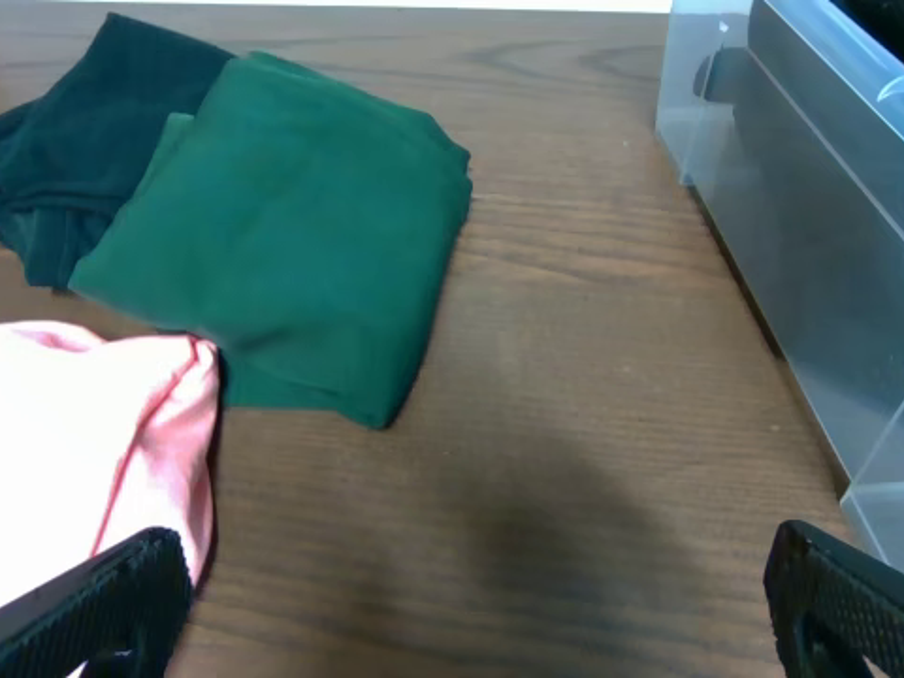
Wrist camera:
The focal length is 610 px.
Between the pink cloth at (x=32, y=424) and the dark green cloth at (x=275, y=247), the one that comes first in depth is the pink cloth.
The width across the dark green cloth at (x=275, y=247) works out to 0.124 m.
